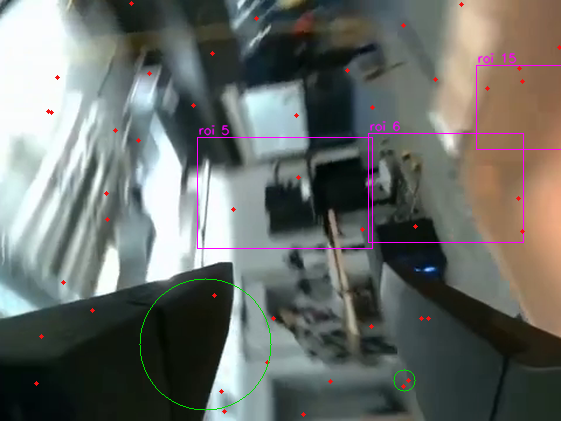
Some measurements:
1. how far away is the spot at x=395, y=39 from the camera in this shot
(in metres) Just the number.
3.26
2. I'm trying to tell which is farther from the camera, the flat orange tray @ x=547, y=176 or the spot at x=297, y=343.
spot at x=297, y=343
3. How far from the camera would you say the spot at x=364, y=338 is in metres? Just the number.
3.38
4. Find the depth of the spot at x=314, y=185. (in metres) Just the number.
4.14
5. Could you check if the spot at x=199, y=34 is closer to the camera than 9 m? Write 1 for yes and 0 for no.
1
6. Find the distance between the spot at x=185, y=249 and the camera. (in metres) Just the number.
4.35
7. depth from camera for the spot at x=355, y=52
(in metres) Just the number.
3.84
